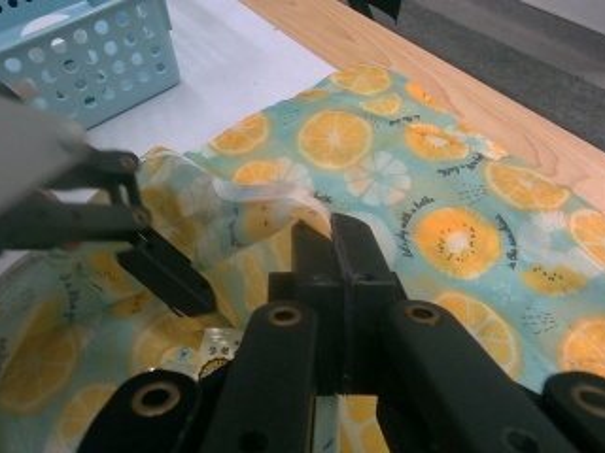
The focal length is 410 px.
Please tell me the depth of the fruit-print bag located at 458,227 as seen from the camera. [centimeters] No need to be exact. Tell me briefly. The z-distance from the camera to the fruit-print bag located at 458,227 is 25 centimeters.
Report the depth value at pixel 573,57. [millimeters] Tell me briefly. Relative to the camera, pixel 573,57 sits at a depth of 1349 millimeters.
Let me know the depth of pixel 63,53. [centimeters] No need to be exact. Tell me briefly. Pixel 63,53 is at a depth of 26 centimeters.
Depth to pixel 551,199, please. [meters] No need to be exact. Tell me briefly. Measured from the camera, pixel 551,199 is 0.25 meters away.
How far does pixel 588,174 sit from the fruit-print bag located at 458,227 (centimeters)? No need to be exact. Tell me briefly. As the crow flies, the fruit-print bag located at 458,227 to pixel 588,174 is 13 centimeters.
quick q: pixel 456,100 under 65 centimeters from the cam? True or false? true
